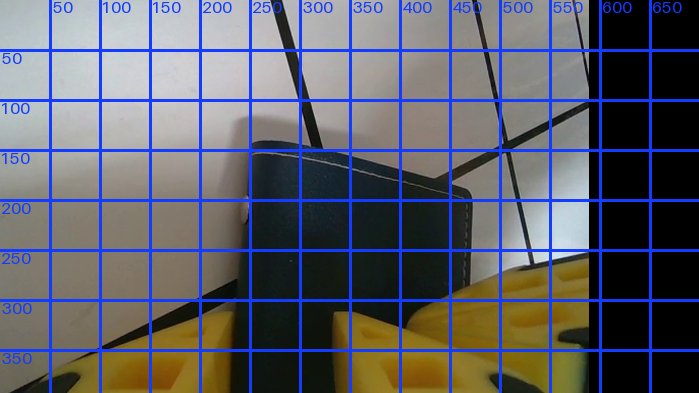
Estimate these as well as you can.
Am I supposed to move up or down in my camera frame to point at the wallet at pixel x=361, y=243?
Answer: Up
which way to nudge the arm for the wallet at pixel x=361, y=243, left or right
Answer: Right
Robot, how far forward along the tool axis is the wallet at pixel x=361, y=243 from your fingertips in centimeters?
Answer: 1 cm
